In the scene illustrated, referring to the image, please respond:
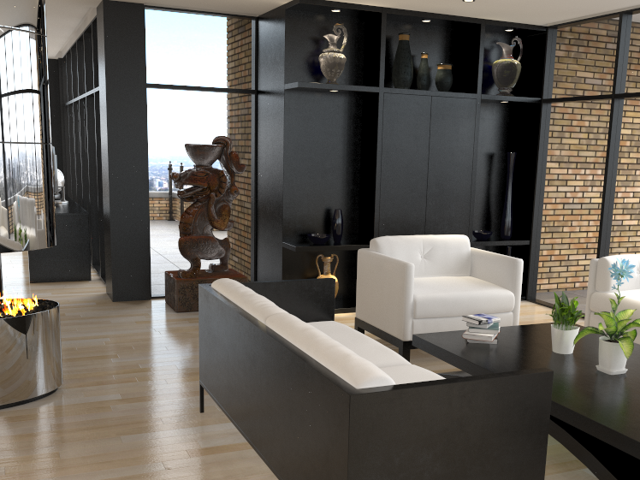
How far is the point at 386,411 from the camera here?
241 cm

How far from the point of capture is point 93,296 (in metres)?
7.54

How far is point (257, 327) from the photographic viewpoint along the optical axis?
3.23 meters

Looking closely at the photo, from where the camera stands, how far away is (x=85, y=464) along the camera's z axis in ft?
11.7

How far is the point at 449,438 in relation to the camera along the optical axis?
2521 millimetres

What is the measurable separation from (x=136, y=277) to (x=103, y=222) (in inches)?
28.2

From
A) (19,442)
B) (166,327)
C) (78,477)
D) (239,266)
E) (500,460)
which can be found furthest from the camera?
(239,266)

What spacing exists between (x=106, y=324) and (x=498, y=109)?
4.39m

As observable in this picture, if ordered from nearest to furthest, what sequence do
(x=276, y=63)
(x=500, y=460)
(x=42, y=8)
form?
(x=500, y=460) < (x=42, y=8) < (x=276, y=63)

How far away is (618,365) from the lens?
398 centimetres

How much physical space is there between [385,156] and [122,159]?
244 centimetres

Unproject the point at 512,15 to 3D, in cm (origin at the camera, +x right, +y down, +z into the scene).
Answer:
(175, -203, 699)

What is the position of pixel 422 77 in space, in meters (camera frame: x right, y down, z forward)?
(0.96, -1.52, 7.18)

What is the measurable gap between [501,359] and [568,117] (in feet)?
12.5

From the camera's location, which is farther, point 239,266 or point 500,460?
point 239,266

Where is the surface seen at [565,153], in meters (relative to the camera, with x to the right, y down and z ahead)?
(2.38, -0.83, 7.31)

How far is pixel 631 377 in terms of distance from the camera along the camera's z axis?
155 inches

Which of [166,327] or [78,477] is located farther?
[166,327]

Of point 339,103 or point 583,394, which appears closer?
point 583,394

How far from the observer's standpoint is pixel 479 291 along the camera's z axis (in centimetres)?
545

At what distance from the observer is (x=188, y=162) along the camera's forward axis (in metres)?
7.53

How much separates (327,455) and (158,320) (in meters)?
4.27

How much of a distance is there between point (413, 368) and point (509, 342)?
1382 millimetres
